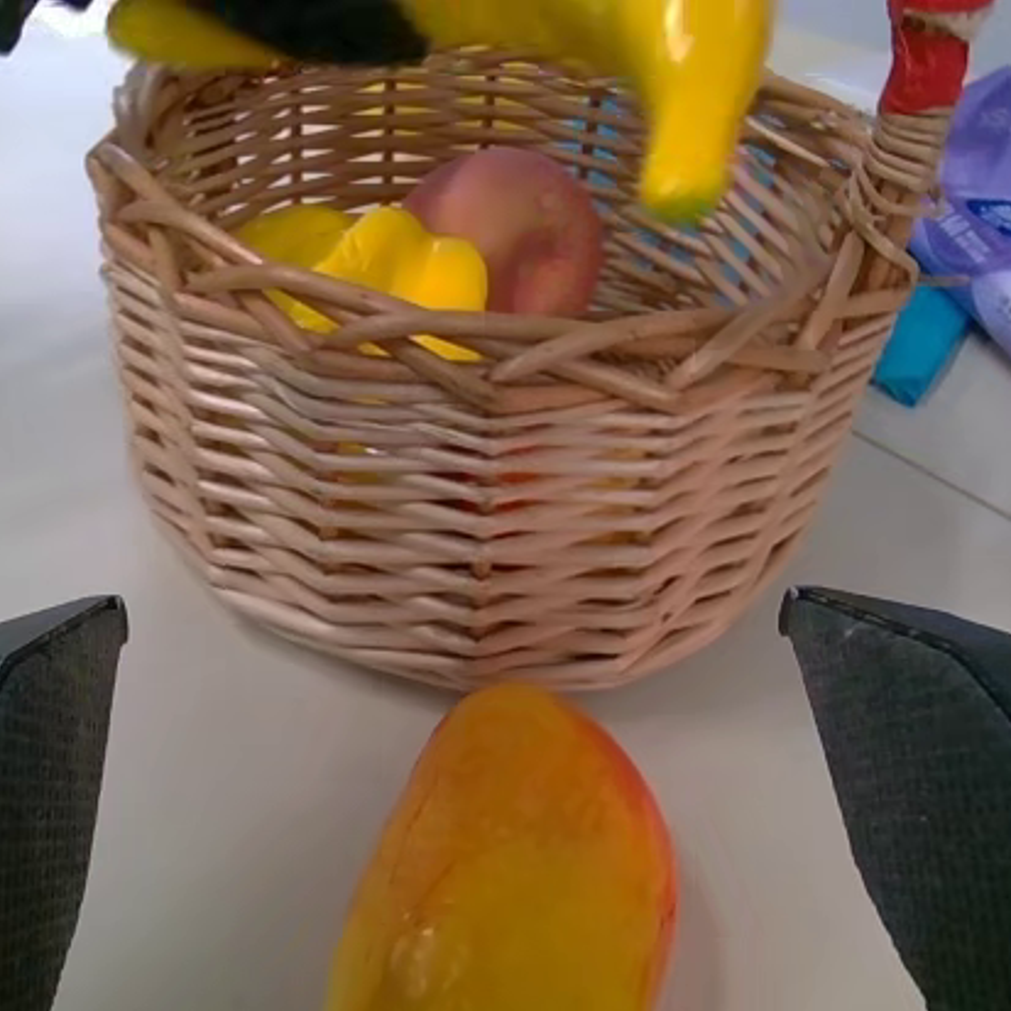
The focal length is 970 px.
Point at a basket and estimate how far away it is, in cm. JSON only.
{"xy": [559, 510], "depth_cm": 17.7}
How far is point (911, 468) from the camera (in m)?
0.302
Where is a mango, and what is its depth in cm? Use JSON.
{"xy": [498, 963], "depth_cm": 14.0}
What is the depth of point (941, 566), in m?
0.269
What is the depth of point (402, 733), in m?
0.213
